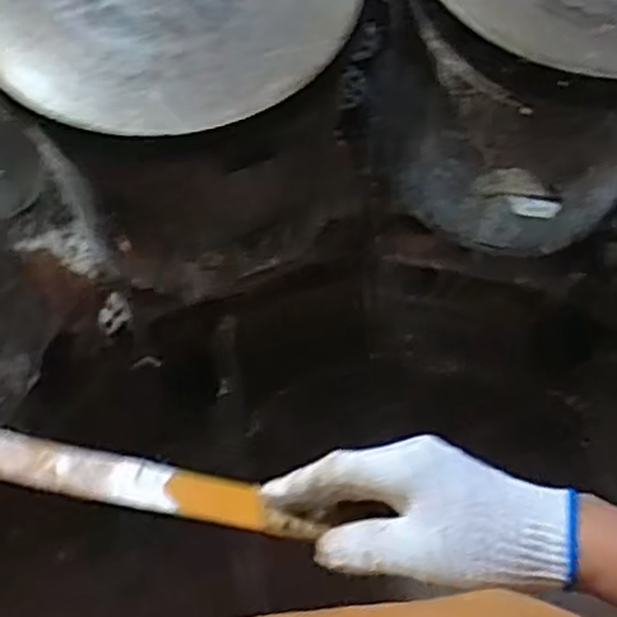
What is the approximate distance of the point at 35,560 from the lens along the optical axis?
4.095 feet

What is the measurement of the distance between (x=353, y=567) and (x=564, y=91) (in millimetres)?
480

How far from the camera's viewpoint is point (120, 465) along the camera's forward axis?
1.405 ft

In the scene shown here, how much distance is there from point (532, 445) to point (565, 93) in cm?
80.7

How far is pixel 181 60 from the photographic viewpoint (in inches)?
26.09

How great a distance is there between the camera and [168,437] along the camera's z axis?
1.37m

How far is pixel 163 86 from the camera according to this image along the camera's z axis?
0.66m

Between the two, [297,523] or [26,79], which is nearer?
[297,523]

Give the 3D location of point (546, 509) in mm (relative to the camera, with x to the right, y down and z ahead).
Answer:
(120, 101, 403)

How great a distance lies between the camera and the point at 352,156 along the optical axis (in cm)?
116.0

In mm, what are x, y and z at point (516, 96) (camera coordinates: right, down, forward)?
(194, -197, 733)

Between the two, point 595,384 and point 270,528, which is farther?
point 595,384

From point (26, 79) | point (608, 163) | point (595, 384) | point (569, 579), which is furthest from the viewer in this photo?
point (595, 384)

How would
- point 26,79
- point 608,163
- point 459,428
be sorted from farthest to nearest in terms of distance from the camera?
point 459,428 > point 608,163 > point 26,79

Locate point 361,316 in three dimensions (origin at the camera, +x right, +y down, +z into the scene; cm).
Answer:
(8.1, 1.2, 122.1)

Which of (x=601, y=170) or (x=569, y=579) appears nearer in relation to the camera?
(x=569, y=579)

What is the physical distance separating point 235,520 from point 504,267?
2.843ft

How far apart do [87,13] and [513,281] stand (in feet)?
2.51

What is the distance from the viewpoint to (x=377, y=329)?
1234 mm

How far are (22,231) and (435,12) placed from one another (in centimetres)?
82.1

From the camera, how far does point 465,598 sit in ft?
1.21

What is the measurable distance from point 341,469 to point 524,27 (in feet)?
1.48

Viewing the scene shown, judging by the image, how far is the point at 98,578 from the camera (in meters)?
1.26
